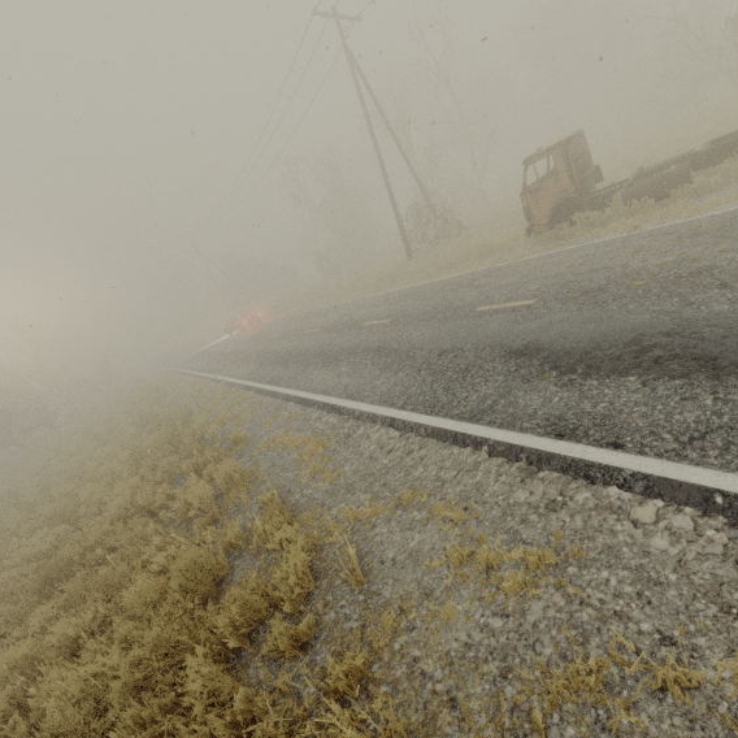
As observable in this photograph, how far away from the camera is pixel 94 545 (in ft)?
25.3

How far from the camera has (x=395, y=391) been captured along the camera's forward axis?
7.46 meters

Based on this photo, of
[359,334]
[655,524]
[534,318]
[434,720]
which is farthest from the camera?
[359,334]

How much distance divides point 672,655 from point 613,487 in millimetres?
1410

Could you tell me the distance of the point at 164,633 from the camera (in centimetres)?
401

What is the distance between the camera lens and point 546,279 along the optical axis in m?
8.89

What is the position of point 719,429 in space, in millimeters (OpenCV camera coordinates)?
(2941, 512, 3423)

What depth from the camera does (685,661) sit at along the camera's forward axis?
231 centimetres

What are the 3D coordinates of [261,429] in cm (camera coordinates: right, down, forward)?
(-250, 143, 973)

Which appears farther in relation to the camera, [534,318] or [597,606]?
[534,318]

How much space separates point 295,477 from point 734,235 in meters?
7.95

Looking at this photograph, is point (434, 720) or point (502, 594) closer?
point (434, 720)

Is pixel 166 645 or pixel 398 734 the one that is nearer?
pixel 398 734

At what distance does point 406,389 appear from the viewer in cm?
733

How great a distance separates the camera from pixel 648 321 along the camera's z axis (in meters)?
5.36

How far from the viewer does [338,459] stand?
21.6 ft

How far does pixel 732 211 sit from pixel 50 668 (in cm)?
1280

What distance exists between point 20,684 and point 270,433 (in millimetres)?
5340

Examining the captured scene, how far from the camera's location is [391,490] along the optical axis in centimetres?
516

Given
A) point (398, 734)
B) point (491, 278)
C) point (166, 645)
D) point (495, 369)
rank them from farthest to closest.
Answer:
point (491, 278), point (495, 369), point (166, 645), point (398, 734)

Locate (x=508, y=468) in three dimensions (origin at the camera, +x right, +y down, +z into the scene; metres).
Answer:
(1.52, 1.08, 4.45)
